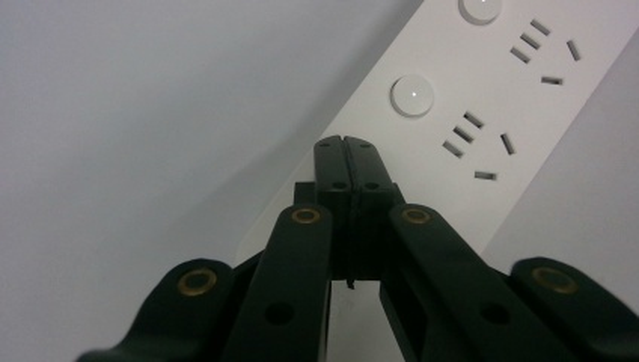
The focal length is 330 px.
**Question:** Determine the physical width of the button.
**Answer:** 1.5 cm

